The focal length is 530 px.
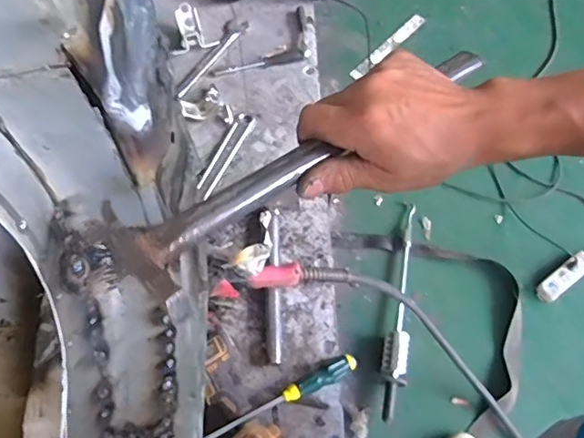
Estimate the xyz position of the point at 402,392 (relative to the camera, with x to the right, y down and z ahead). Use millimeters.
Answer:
(279, 438, 1333)

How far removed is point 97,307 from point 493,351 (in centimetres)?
121.8

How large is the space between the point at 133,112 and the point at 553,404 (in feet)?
4.521

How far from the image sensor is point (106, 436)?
0.420m

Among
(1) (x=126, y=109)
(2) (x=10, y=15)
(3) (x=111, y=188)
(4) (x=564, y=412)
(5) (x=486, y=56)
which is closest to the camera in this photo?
(2) (x=10, y=15)

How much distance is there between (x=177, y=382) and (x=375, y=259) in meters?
1.142

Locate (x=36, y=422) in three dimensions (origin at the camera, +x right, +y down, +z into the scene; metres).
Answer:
(-0.204, 0.163, 0.428)

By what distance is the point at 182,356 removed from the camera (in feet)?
1.498

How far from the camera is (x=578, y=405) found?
4.390 ft

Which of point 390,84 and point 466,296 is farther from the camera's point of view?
point 466,296

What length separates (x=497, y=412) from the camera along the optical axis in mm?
1328

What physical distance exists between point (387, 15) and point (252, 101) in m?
1.090

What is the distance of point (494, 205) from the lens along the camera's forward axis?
158.6 cm

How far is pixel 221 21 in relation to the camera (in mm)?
1230

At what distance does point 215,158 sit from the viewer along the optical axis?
1058mm

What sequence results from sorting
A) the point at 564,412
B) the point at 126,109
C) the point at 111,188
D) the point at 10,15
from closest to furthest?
the point at 10,15
the point at 126,109
the point at 111,188
the point at 564,412

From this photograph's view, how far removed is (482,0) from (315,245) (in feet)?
4.676

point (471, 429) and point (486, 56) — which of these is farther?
point (486, 56)

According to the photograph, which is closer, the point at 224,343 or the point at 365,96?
the point at 365,96

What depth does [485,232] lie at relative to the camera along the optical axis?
5.081 ft

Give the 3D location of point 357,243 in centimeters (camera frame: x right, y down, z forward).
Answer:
(19.2, 7.2, 154.4)

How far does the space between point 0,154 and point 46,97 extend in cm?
5.1

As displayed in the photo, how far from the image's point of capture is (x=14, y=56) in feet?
0.901
